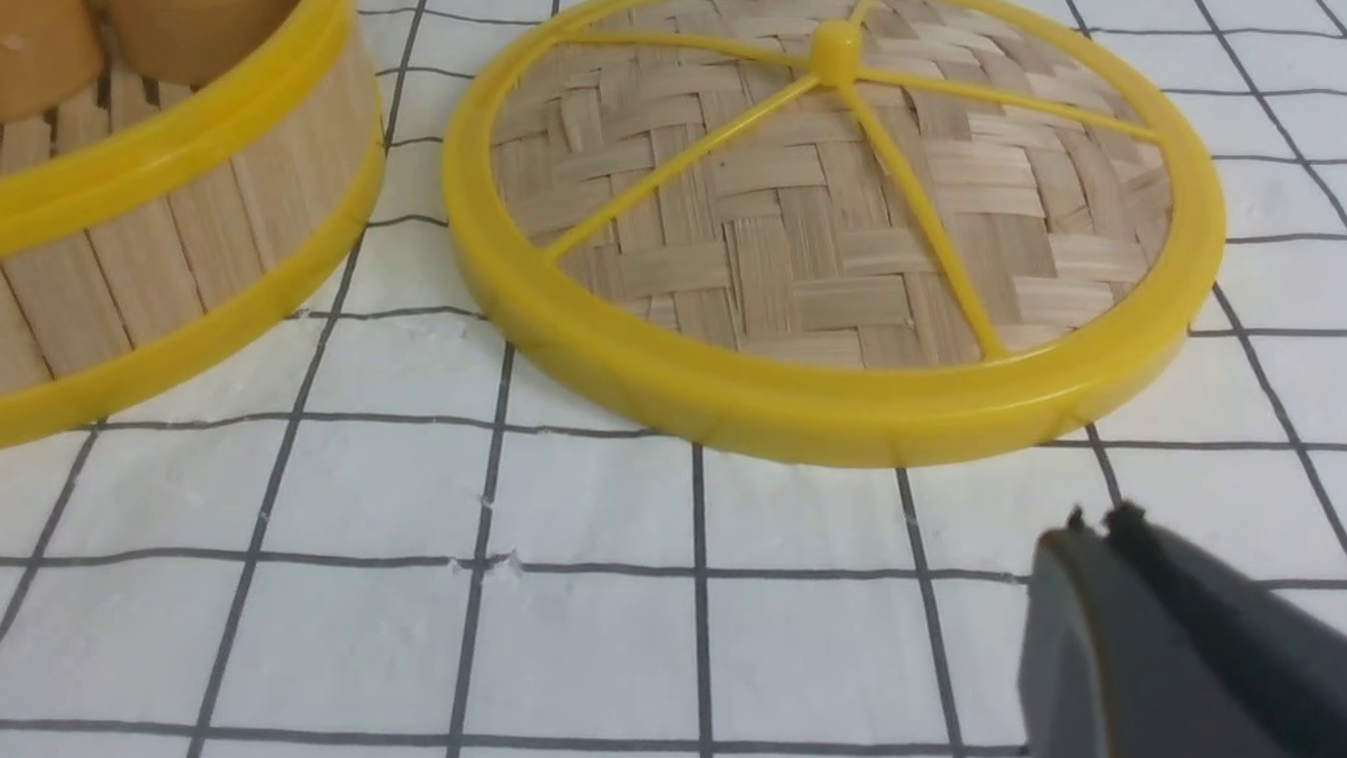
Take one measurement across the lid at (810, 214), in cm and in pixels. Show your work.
Physical span ~ 20.9 cm
Endpoints: (449, 207), (1220, 224)
Span in the image = sqrt((1220 - 449)**2 + (224 - 207)**2) = 771 px
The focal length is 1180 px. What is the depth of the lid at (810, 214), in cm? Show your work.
Depth = focal length * physical span / span in the image = 1180 * 20.9 / 771 = 32.0 cm
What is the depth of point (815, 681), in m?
0.241
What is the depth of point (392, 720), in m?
0.237
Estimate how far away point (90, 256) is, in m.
0.279
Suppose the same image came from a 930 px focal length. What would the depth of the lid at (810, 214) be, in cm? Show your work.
Depth = focal length * physical span / span in the image = 930 * 20.9 / 771 = 25.2 cm
